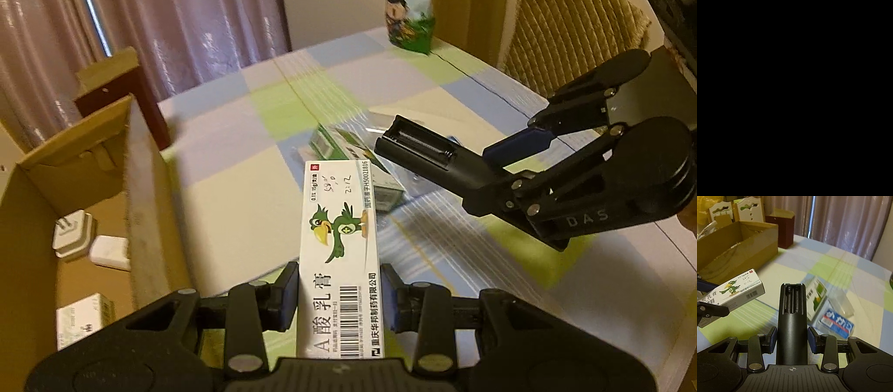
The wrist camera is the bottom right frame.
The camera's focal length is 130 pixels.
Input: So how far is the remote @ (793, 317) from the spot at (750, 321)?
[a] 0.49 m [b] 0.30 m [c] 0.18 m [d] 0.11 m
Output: [c] 0.18 m
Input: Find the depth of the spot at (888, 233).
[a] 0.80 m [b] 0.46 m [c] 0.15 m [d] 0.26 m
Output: [a] 0.80 m
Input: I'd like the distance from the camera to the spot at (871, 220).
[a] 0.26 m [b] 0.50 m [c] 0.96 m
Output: [c] 0.96 m
